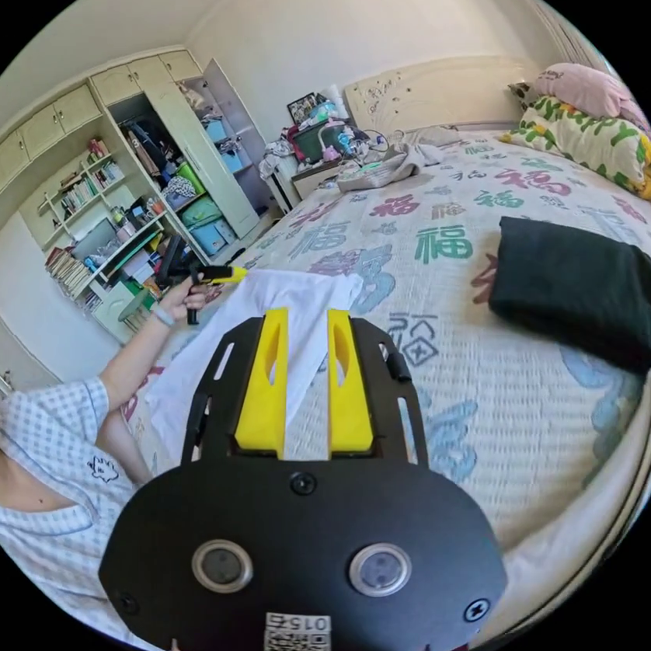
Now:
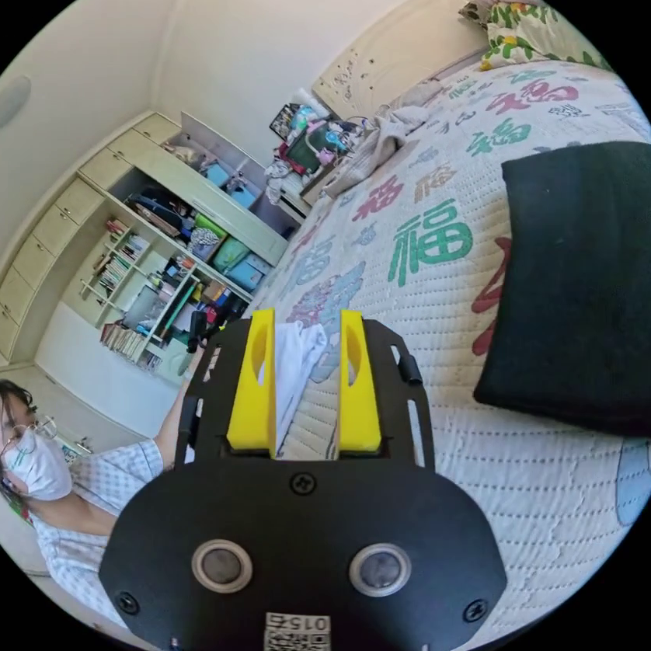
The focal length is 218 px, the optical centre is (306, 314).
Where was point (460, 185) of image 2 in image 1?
[468, 219]
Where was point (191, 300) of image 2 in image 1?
[147, 247]
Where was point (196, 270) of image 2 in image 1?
[163, 218]
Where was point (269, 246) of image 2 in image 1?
[241, 218]
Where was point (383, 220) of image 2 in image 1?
[402, 222]
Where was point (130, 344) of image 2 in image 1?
[74, 276]
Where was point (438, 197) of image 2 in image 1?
[451, 221]
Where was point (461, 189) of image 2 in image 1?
[468, 221]
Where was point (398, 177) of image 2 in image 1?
[413, 197]
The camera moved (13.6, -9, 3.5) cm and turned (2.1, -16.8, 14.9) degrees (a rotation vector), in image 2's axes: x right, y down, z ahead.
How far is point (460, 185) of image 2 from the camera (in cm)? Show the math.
In image 1: (468, 219)
Lens distortion: too large to triangulate
Depth ≈ 19.0 cm
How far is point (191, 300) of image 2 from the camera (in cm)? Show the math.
In image 1: (147, 247)
Lens distortion: too large to triangulate
Depth ≈ 229.7 cm
